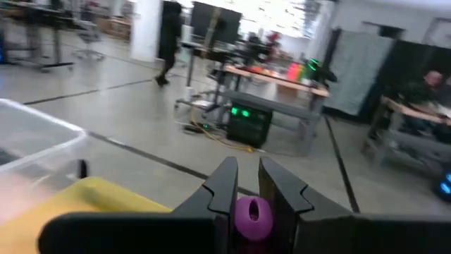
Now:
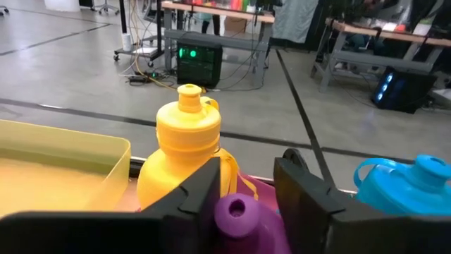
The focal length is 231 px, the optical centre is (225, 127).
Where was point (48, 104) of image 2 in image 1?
[114, 139]
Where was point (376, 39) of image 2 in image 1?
[440, 126]
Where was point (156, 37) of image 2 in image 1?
[213, 92]
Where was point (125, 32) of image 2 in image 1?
[188, 85]
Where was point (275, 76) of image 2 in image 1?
[322, 145]
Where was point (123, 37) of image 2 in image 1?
[186, 89]
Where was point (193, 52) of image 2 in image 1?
[245, 112]
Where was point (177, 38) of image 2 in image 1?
[233, 98]
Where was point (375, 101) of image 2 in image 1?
[440, 193]
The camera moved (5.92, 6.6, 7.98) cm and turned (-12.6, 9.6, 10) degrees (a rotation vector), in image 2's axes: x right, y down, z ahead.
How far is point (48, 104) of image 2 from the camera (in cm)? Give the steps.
Match in image 1: (114, 139)
Lens distortion: small
Without the rotation = (114, 139) rotated by (12.6, -9.6, -10) degrees = (61, 112)
Parallax in x = 61 - 48 = 13 px
Pixels from centre = 61 - 225 = -164 px
Depth = (focal length * move right - pixels from centre * move ahead) / parallax = (231 * 5.92 - (-164) * 7.98) / 13 = (1367.52 - (-1308.72)) / 13 = 2676.24 / 13 = 205.9 cm
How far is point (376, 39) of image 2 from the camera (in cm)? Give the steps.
Match in image 1: (440, 126)
Lens distortion: small
Without the rotation = (440, 126) rotated by (12.6, -9.6, -10) degrees = (377, 46)
Parallax in y = 46 - 39 = 7 px, too small to triangulate
Estimated depth ~ 277.9 cm
